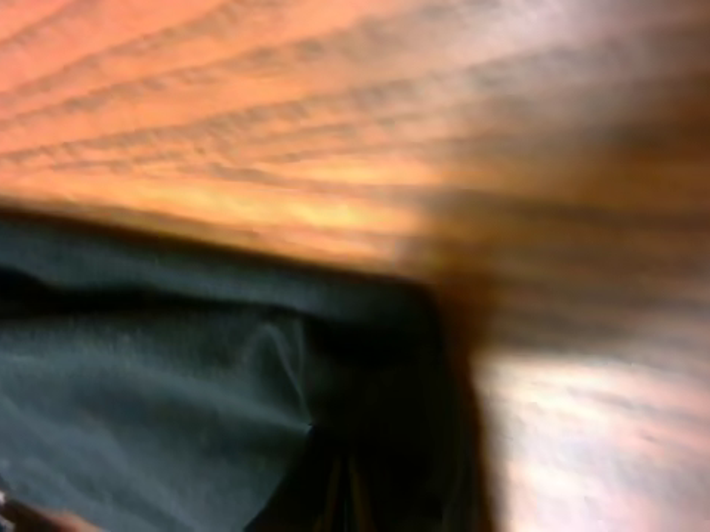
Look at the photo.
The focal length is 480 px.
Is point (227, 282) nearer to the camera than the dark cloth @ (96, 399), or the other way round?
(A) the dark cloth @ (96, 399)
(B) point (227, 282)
(B) point (227, 282)
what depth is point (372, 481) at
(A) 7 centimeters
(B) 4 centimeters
(A) 7 centimeters
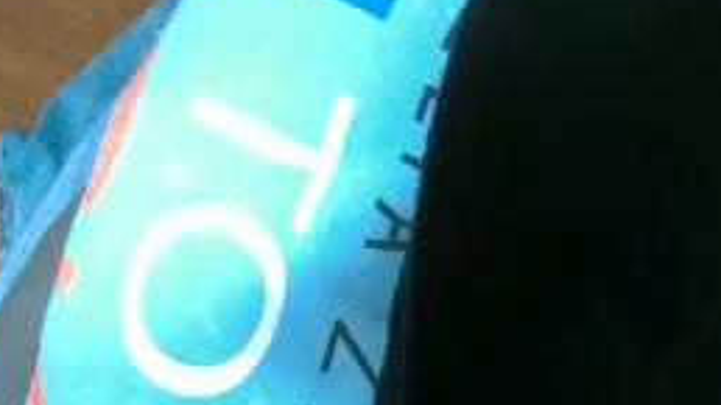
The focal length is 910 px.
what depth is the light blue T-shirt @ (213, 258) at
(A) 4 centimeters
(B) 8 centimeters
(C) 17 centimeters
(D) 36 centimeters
(C) 17 centimeters
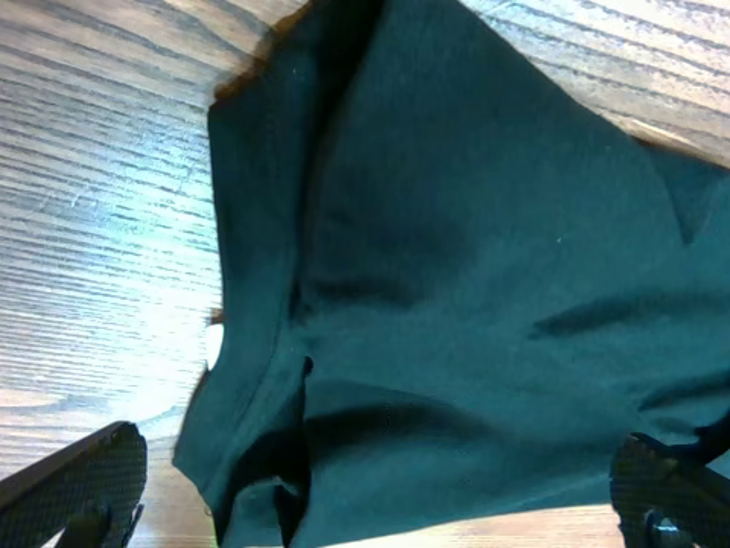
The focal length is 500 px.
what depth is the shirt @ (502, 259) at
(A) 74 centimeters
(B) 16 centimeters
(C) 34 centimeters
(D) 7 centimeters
(B) 16 centimeters
